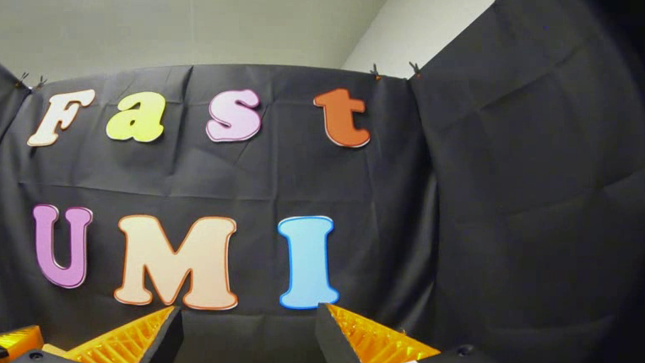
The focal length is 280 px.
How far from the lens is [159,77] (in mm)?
916

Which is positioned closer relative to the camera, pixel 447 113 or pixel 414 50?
pixel 447 113

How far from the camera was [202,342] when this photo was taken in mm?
590

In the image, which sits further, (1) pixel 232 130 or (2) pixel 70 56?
(2) pixel 70 56

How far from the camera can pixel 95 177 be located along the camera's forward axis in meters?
0.657

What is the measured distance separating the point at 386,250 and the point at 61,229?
1.081m

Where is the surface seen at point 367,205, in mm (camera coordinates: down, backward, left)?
(89, -896, -154)

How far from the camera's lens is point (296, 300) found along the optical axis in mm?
714

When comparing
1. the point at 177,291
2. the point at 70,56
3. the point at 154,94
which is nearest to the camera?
the point at 177,291

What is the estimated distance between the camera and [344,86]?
109.5 centimetres

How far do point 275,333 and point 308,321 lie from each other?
0.105 m

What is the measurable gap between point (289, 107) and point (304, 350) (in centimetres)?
94.3

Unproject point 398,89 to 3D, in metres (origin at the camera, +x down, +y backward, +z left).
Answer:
(-0.469, -1.157, -0.374)

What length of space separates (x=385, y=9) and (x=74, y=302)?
2.861 m

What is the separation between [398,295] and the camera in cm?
82.0

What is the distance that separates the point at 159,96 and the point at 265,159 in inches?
20.78

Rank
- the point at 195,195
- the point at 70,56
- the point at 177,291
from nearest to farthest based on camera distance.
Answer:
1. the point at 177,291
2. the point at 195,195
3. the point at 70,56

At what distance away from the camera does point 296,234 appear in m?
0.798

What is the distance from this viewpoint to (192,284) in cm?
65.2

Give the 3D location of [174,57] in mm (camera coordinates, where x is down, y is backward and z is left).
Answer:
(-1420, -2102, 1360)

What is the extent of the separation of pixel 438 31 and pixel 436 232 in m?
1.322

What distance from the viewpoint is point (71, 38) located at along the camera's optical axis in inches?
51.73

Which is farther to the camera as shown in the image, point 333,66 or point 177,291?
point 333,66
